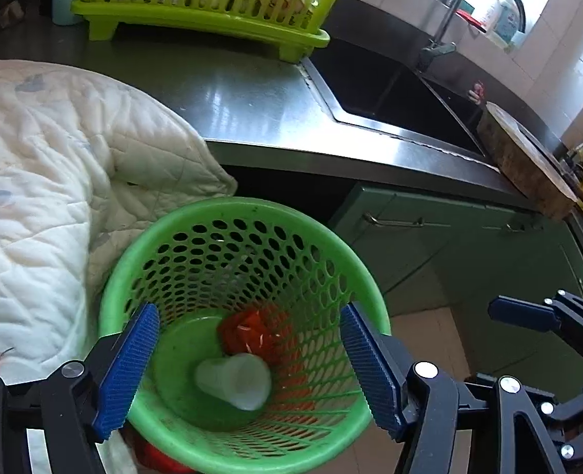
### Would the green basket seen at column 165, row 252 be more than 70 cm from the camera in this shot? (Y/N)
N

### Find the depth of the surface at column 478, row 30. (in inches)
28.6

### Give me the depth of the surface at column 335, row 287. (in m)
0.358

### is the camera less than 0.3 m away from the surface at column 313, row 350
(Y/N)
N

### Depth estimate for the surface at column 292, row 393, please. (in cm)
39.4

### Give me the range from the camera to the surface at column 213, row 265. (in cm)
39.2

